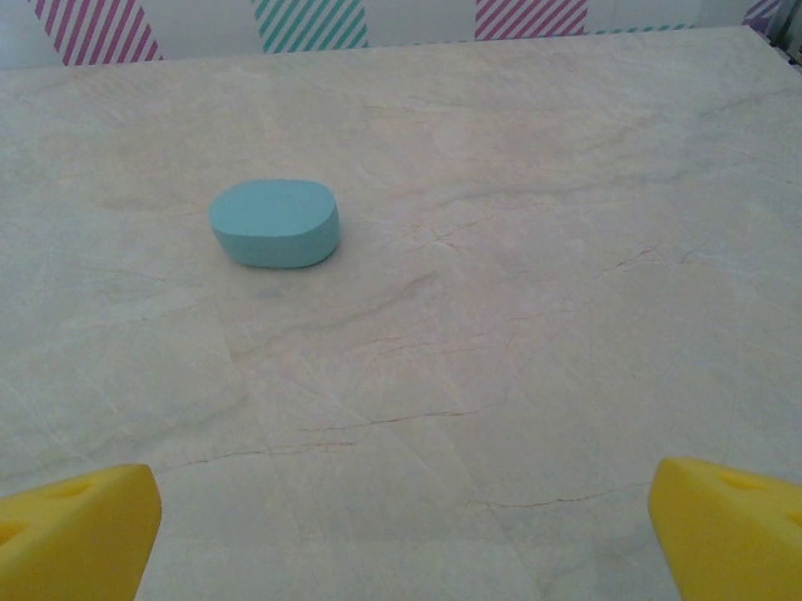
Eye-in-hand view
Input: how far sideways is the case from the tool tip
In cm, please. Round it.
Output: 6 left
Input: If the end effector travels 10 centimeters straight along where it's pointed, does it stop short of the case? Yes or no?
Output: yes
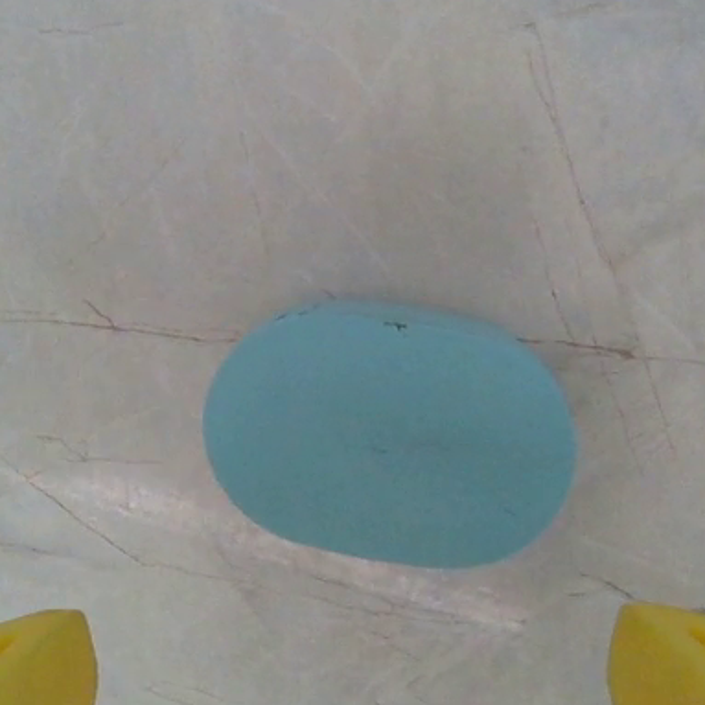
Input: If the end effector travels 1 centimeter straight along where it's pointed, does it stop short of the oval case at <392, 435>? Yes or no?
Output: yes
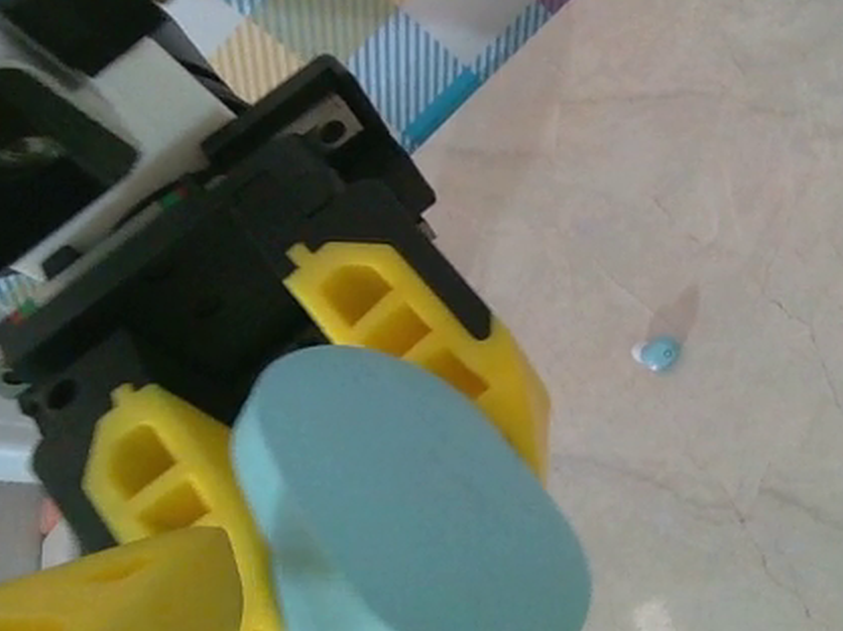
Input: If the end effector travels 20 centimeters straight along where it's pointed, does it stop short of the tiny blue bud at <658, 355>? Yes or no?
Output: yes
